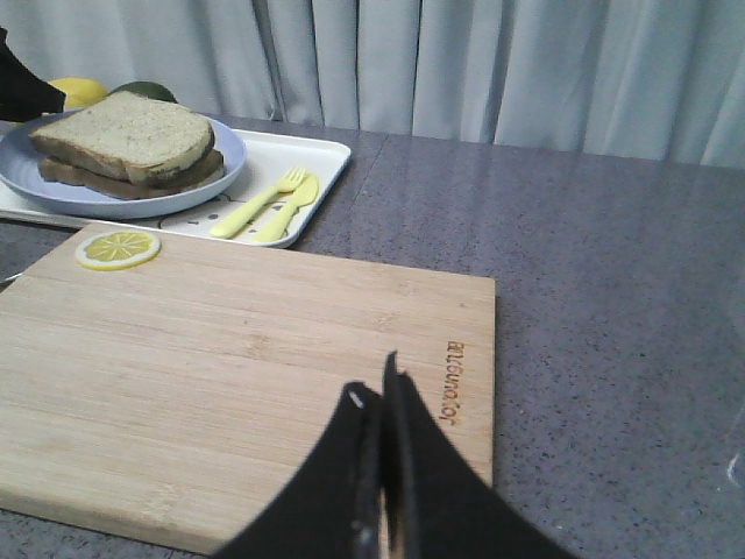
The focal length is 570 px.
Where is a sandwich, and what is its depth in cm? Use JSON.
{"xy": [133, 146], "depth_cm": 50.4}
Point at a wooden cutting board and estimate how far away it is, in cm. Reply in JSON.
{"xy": [171, 384], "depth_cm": 31.9}
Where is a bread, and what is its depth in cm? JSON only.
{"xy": [207, 169], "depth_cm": 54.1}
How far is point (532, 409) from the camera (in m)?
0.34
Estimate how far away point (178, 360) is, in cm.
33.6
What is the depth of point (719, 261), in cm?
50.7
